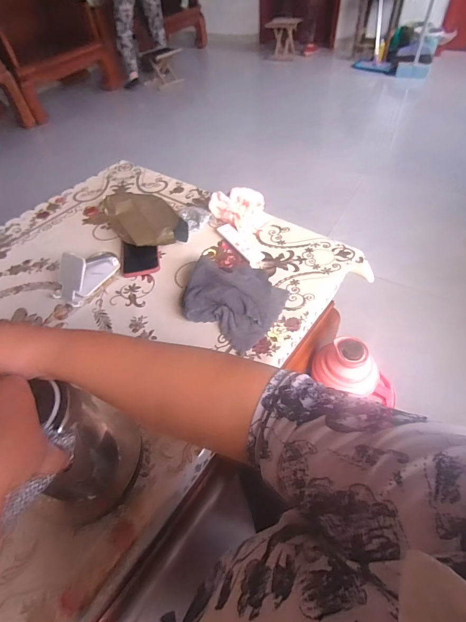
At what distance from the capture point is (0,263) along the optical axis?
736 mm

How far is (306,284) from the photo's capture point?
0.645m

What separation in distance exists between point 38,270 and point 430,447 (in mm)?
777

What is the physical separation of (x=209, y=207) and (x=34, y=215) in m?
0.474

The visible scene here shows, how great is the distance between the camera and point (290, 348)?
57.4cm

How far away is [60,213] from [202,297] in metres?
0.520

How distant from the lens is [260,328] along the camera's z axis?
0.578 metres

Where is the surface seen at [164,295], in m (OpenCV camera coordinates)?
(-0.136, -0.030, 0.649)

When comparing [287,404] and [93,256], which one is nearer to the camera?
[287,404]

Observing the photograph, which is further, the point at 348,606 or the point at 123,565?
the point at 123,565

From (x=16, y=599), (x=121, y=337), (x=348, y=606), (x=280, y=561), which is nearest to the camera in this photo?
(x=348, y=606)

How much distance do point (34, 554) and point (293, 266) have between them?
605 mm

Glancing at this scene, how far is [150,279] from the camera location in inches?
26.73

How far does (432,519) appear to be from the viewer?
6.33 inches

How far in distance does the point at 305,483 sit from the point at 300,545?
4.9 cm

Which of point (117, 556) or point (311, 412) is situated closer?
point (311, 412)

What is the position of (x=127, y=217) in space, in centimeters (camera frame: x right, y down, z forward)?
(-23.4, -20.8, 72.5)

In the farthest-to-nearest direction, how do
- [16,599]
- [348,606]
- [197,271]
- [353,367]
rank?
[353,367]
[197,271]
[16,599]
[348,606]

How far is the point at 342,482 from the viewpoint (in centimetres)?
20.8

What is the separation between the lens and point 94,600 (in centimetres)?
37.8

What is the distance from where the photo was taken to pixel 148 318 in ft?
2.009

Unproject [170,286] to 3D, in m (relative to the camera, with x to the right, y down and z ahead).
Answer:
(-0.126, -0.050, 0.664)

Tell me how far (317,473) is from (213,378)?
11.7 cm
